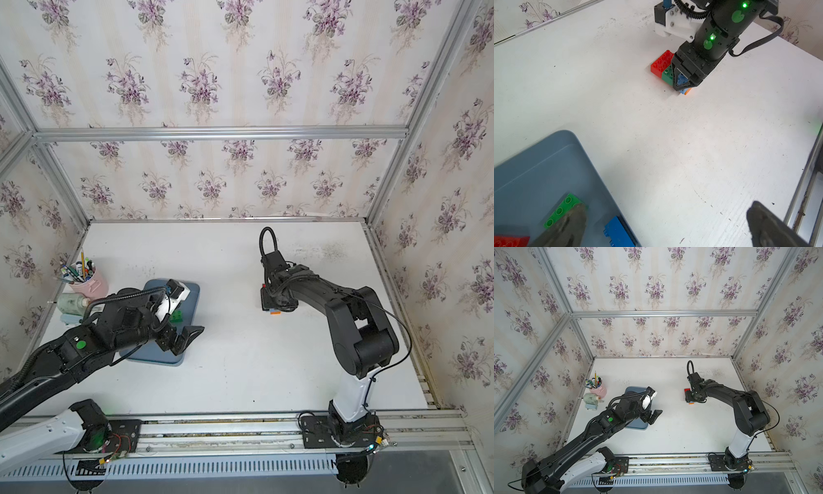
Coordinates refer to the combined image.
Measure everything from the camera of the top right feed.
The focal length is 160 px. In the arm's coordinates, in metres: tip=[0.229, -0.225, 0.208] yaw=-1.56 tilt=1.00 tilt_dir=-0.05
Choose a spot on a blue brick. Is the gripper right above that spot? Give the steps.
Blue brick: pixel (619, 237)
Spot straight below the gripper: (657, 217)
Gap right in the image ≈ -0.052 m
Gap up in the image ≈ -0.023 m
Image right, in the arm's axes = (cos(yaw), sin(yaw)) = (cos(-1.56), sin(-1.56)) = (0.011, -1.000)
Image up, in the arm's axes = (-sin(yaw), cos(yaw)) = (1.000, 0.011)
Move = gap right * image right + gap up * image up = -0.052 * (0.011, -1.000) + (-0.023) * (1.000, 0.011) = (-0.024, 0.052) m
Target = tip + move = (0.229, -0.225) + (-0.024, 0.052) = (0.205, -0.173) m
Distance to move = sqrt((-0.024)^2 + 0.052^2) = 0.057 m
Lined up (within 0.02 m)? 0.057 >= 0.02, so no
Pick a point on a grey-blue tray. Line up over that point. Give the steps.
Grey-blue tray: pixel (538, 155)
Spot straight below the gripper: (657, 217)
Gap right in the image ≈ -0.207 m
Gap up in the image ≈ 0.087 m
Image right, in the arm's axes = (cos(yaw), sin(yaw)) = (cos(-1.56), sin(-1.56)) = (0.011, -1.000)
Image up, in the arm's axes = (-sin(yaw), cos(yaw)) = (1.000, 0.011)
Move = gap right * image right + gap up * image up = -0.207 * (0.011, -1.000) + 0.087 * (1.000, 0.011) = (0.085, 0.208) m
Target = tip + move = (0.229, -0.225) + (0.085, 0.208) = (0.314, -0.017) m
Distance to move = sqrt(0.085^2 + 0.208^2) = 0.225 m
Lined up to begin with (within 0.02 m)? 0.225 >= 0.02, so no
